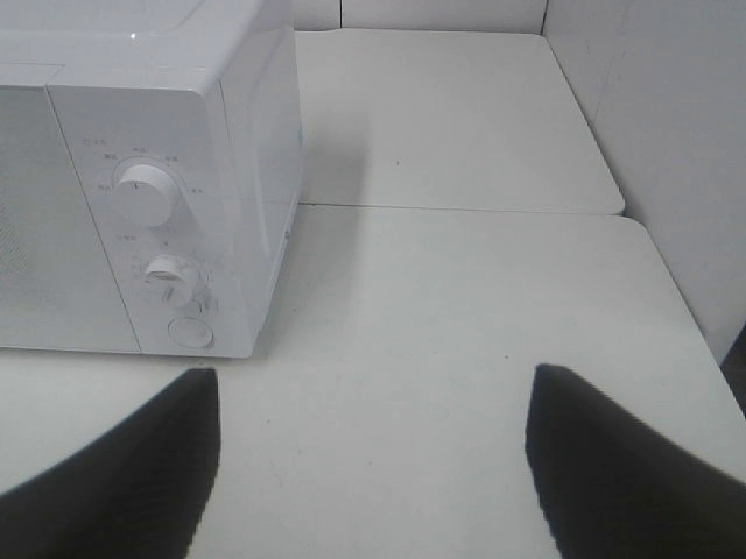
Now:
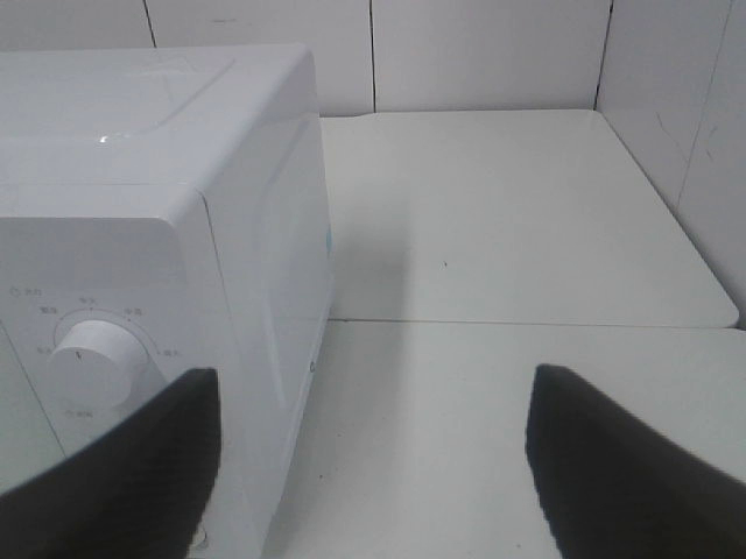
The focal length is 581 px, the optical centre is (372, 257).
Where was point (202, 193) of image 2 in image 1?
[218, 76]
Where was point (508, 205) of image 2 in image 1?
[455, 117]
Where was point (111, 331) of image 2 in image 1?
[155, 172]
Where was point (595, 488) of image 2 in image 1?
on the gripper
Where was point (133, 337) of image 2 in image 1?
[170, 178]
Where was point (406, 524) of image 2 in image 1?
[357, 340]
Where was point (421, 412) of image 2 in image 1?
[372, 271]
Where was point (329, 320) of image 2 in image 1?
[299, 203]
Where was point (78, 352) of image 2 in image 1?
[135, 183]
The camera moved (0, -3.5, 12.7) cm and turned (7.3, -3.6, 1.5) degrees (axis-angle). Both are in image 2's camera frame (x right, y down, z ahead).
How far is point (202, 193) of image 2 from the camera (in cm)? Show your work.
In image 1: (218, 76)
Lens distortion: small
Corrected for the turn = (218, 76) rotated by (-7.3, 3.6, -1.5) degrees = (257, 160)
Shift in x = 257 - 202 = 55 px
Pixels from centre = 257 - 372 = -115 px
Depth = (focal length * move right - pixels from centre * move ahead) / shift = (581 * 0 - (-115) * 12.7) / 55 = (0 - (-1460.5)) / 55 = 1460.5 / 55 = 26.6 cm
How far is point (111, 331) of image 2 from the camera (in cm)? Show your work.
In image 1: (155, 172)
Lens distortion: small
Corrected for the turn = (155, 172) rotated by (-7.3, 3.6, -1.5) degrees = (196, 253)
Shift in x = 196 - 111 = 85 px
Pixels from centre = 196 - 372 = -176 px
Depth = (focal length * move right - pixels from centre * move ahead) / shift = (581 * 0 - (-176) * 12.7) / 85 = (0 - (-2235.2)) / 85 = 2235.2 / 85 = 26.3 cm
